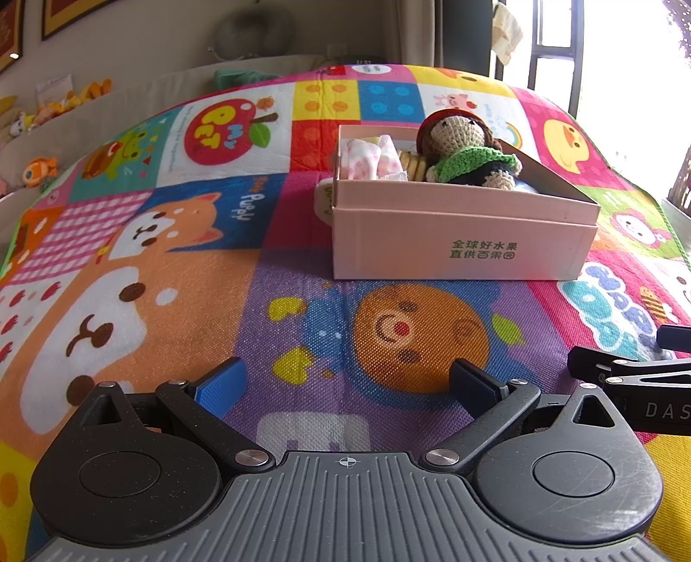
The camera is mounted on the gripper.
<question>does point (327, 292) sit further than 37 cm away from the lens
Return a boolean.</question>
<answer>false</answer>
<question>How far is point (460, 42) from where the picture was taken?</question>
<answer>78.0 cm</answer>
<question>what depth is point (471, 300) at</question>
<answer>19.9 cm</answer>
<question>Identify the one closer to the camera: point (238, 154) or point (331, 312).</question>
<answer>point (331, 312)</answer>
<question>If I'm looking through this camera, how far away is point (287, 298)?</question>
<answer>19.9 cm</answer>
